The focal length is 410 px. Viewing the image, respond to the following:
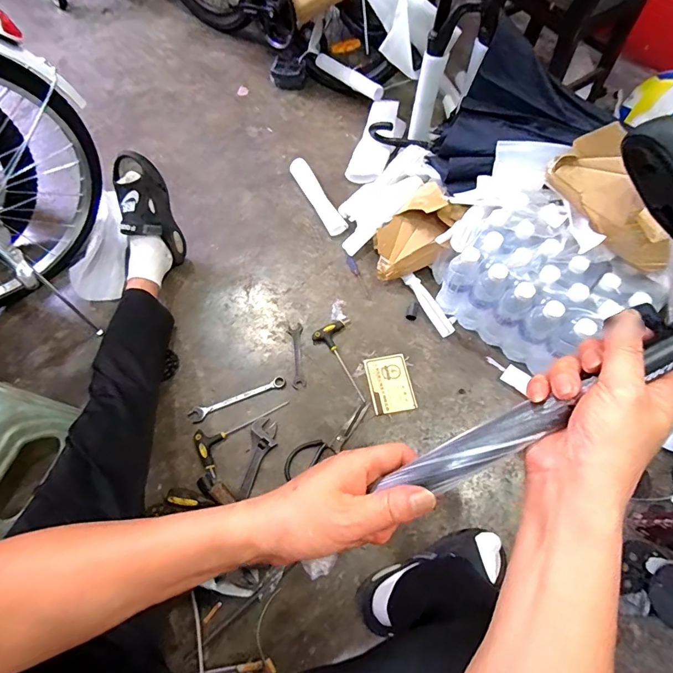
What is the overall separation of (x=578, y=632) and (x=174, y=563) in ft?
0.856

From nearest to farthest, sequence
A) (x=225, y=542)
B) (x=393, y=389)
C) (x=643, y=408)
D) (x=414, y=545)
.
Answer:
(x=643, y=408), (x=225, y=542), (x=414, y=545), (x=393, y=389)

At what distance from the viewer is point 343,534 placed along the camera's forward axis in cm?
28.2

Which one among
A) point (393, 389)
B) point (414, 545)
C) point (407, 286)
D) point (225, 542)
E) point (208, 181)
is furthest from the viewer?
point (208, 181)

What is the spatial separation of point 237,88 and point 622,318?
4.698 feet

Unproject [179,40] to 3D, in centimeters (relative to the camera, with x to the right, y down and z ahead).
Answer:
(-56.0, -105.4, 146.1)

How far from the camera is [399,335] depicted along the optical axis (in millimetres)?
975

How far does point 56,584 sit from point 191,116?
1363mm

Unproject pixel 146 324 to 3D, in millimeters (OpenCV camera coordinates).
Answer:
(-384, -25, 830)

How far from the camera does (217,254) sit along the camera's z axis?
1.064m

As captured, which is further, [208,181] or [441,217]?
[208,181]

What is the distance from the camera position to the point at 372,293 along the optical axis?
3.338 ft

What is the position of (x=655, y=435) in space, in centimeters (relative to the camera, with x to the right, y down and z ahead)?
(20.2, 6.3, 26.1)

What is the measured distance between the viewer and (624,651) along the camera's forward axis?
0.723 meters

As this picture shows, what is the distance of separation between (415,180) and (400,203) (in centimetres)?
8.2

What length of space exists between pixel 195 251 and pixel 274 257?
8.02 inches

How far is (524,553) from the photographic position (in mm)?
271

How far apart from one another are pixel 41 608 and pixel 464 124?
1141 millimetres

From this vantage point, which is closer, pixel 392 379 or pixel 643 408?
pixel 643 408

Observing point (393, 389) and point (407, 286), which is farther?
point (407, 286)

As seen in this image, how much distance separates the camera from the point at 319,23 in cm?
128.5

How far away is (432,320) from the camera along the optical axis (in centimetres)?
98.0

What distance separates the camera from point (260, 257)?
3.507 feet
